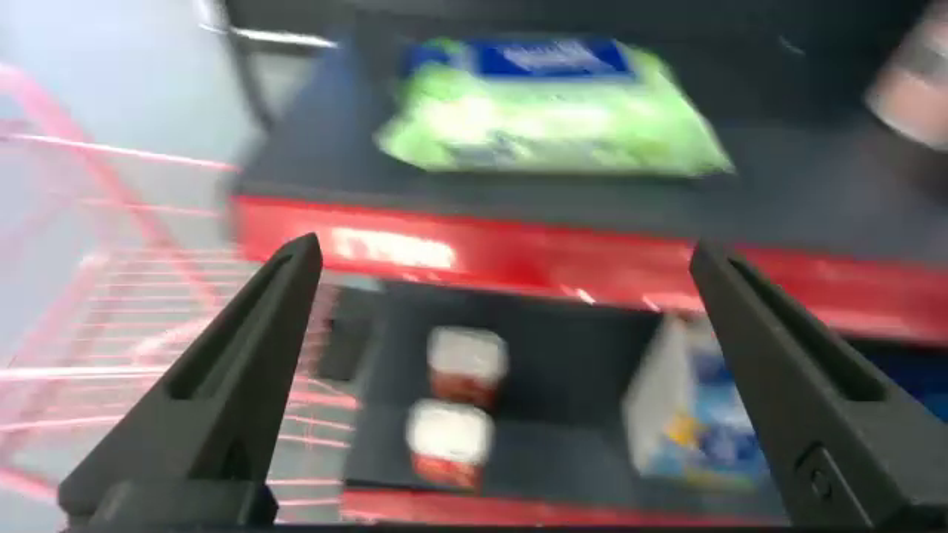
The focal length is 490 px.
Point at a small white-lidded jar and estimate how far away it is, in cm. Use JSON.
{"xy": [449, 427], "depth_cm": 54.5}
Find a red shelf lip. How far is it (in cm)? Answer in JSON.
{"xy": [597, 267], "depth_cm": 27.5}
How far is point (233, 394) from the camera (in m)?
0.080
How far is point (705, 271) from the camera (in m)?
0.121
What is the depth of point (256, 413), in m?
0.090
